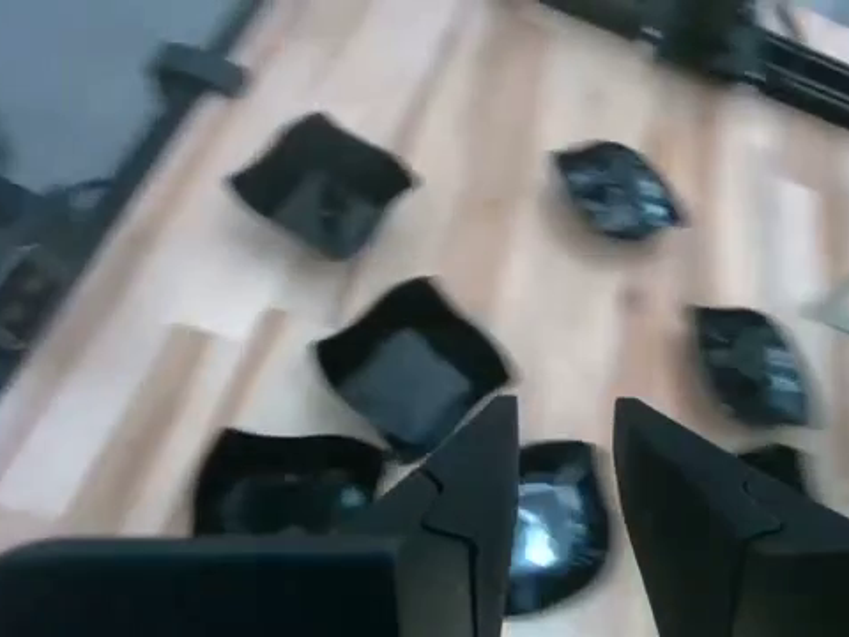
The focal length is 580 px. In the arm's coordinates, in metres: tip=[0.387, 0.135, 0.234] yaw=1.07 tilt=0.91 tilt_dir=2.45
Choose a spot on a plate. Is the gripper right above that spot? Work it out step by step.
Plate: pixel (556, 514)
Going straight down, the gripper lands at: (424, 571)
Offset right in the image ≈ 0.067 m
Offset up in the image ≈ 0.028 m
Image right, in the arm's axes = (cos(yaw), sin(yaw)) = (cos(1.07), sin(1.07)) = (0.480, 0.877)
Image up, in the arm's axes = (-sin(yaw), cos(yaw)) = (-0.877, 0.480)
Move = offset right · image right + offset up · image up = 0.067 · (0.480, 0.877) + 0.028 · (-0.877, 0.480) = (0.008, 0.072) m
New position = tip + move = (0.387, 0.135) + (0.008, 0.072) = (0.395, 0.207) m
Length of the move = √(0.008² + 0.072²) = 0.072 m
Lined up (within 0.02 m)? 0.072 ≥ 0.02, so no
